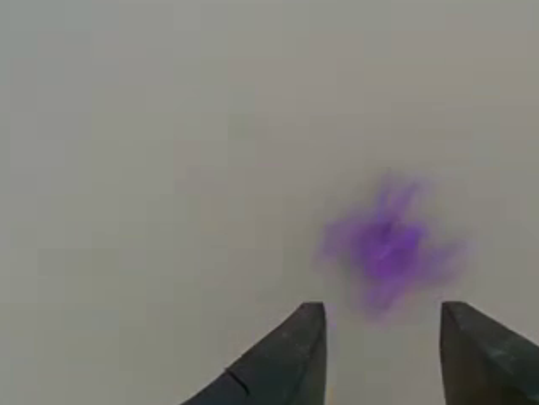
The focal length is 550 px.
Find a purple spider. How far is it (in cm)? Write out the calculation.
Position in the image: (374, 239)
Edge pixels: (365, 211), (421, 283)
Apparent size = √((421 - 365)² + (283 - 211)²) = 91 px
Physical size ≈ 2.4 cm
Depth = focal length · physical size / apparent size = 550 · 2.4 / 91 = 14.5 cm
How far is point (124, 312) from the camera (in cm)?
14.9
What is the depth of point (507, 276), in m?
0.143
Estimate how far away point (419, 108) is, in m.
0.146
